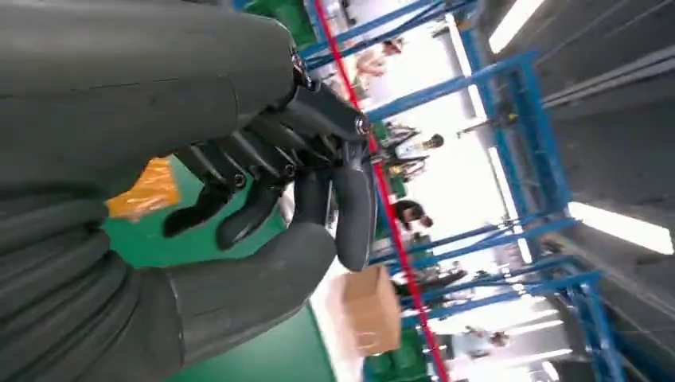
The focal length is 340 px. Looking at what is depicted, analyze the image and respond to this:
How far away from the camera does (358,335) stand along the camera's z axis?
1.044 metres

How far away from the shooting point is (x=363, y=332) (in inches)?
40.94

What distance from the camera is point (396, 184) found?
13.739 feet

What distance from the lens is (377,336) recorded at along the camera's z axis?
104.1 centimetres

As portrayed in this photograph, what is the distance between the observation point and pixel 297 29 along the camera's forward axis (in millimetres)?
2312
